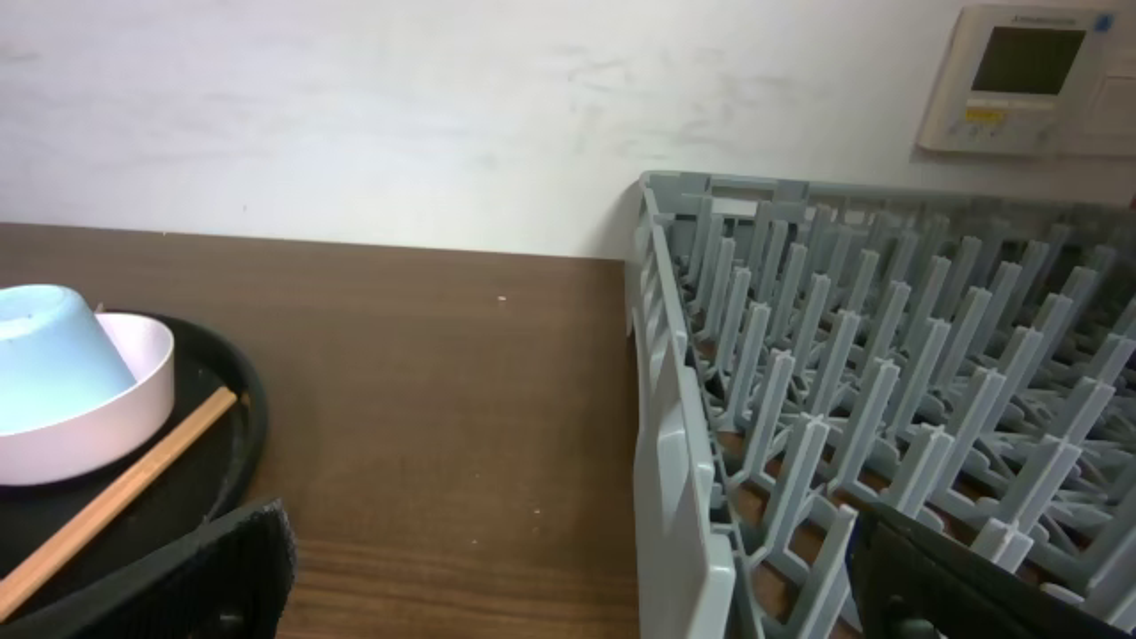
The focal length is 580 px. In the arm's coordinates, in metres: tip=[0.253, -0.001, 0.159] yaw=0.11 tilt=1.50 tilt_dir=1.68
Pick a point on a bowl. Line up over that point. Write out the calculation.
Bowl: at (54, 451)
Going straight down, the gripper lands: below the picture
Offset right in the picture ≈ -0.260 m
Offset up in the picture ≈ 0.158 m
Picture right, in the arm's axes = (cos(yaw), sin(yaw)) = (cos(0.11), sin(0.11)) = (0.994, 0.110)
Picture up, in the arm's axes = (-sin(yaw), cos(yaw)) = (-0.110, 0.994)
Move = offset right × picture right + offset up × picture up = -0.260 × (0.994, 0.110) + 0.158 × (-0.110, 0.994) = (-0.276, 0.128) m
Target = tip + move = (0.253, -0.001) + (-0.276, 0.128) = (-0.023, 0.127) m
Distance to move = √((-0.276)² + 0.128²) = 0.304 m
Lined up to begin with (within 0.02 m)? 0.304 ≥ 0.02, so no
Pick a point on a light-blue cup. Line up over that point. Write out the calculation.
Light-blue cup: at (64, 373)
Going straight down, the gripper lands: below the picture
Offset right in the picture ≈ -0.263 m
Offset up in the picture ≈ 0.183 m
Picture right, in the arm's axes = (cos(yaw), sin(yaw)) = (cos(0.11), sin(0.11)) = (0.994, 0.110)
Picture up, in the arm's axes = (-sin(yaw), cos(yaw)) = (-0.110, 0.994)
Move = offset right × picture right + offset up × picture up = -0.263 × (0.994, 0.110) + 0.183 × (-0.110, 0.994) = (-0.282, 0.153) m
Target = tip + move = (0.253, -0.001) + (-0.282, 0.153) = (-0.029, 0.152) m
Distance to move = √((-0.282)² + 0.153²) = 0.321 m
Lined up to begin with (within 0.02 m)? 0.321 ≥ 0.02, so no
